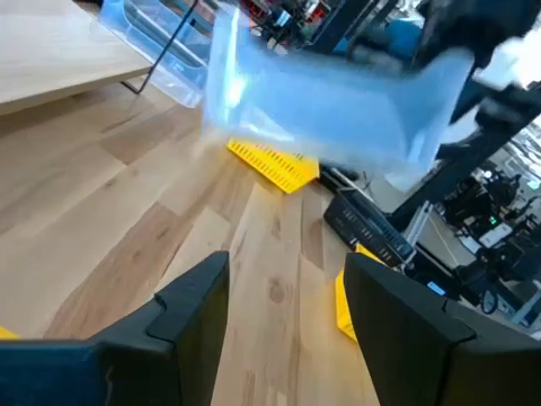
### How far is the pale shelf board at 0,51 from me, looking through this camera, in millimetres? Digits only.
286

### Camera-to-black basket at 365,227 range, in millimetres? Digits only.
591

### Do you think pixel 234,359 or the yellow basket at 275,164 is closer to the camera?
pixel 234,359

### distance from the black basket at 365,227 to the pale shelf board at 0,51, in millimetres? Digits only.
506

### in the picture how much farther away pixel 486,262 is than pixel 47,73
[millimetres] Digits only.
522

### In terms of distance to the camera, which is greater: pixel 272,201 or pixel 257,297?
pixel 272,201

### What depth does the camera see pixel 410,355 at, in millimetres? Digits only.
72

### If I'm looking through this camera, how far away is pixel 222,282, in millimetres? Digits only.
88

